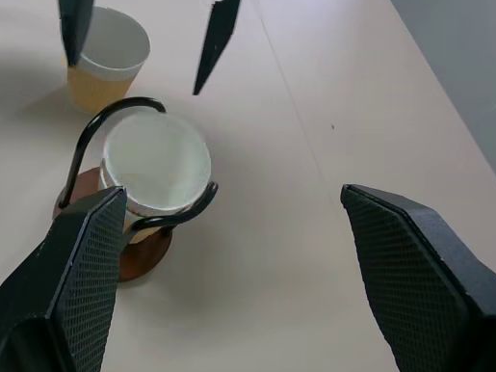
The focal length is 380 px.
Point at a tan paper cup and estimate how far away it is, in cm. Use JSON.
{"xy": [117, 46], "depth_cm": 37.0}
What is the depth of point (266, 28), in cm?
56.8
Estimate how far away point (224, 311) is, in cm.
33.4
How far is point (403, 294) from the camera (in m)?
0.075
